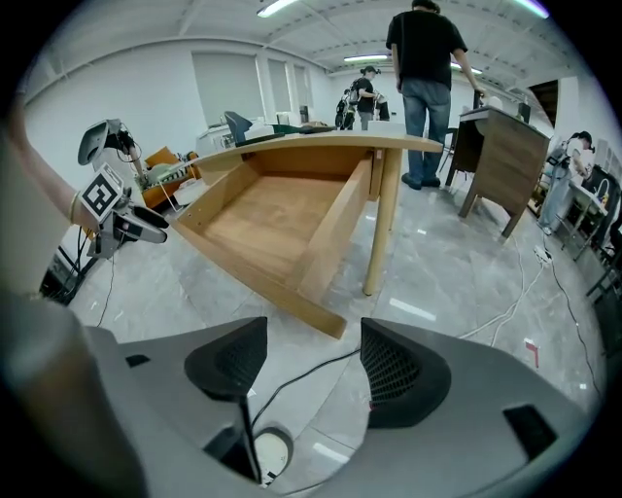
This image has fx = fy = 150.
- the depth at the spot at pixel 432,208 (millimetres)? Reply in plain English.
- Along the camera's viewing axis, the spot at pixel 432,208 is 839 millimetres out.
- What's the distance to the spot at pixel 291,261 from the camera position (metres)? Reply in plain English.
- Measured from the camera, the spot at pixel 291,261 is 0.216 metres away.
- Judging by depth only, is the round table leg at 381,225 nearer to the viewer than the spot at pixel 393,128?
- Yep
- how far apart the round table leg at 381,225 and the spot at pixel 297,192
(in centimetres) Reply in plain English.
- From the round table leg at 381,225 to the spot at pixel 297,192 it is 20.9 centimetres.
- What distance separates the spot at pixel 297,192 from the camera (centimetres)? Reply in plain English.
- The spot at pixel 297,192 lies at roughly 31.6 centimetres from the camera.
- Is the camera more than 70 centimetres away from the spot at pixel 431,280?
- Nope
